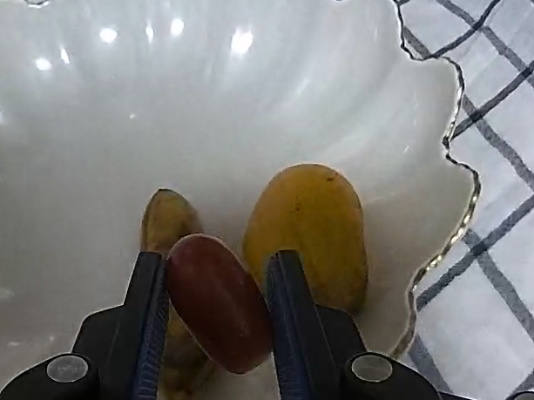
Input: Taking the white scalloped bowl at [16, 165] as the reference point, is the small dark red oval fruit at [215, 294] to the right or to the left in the picture?
Output: right
Input: To reach where the white scalloped bowl at [16, 165] sits, must the small dark red oval fruit at [215, 294] move closer to the camera or farther from the camera?
Output: farther
Input: In the image, to move the small dark red oval fruit at [215, 294] to the white scalloped bowl at [16, 165], is the direction down or up?
Output: up
Input: Estimate the width of the small dark red oval fruit at [215, 294]: is it below 0.043 metres?
Output: yes
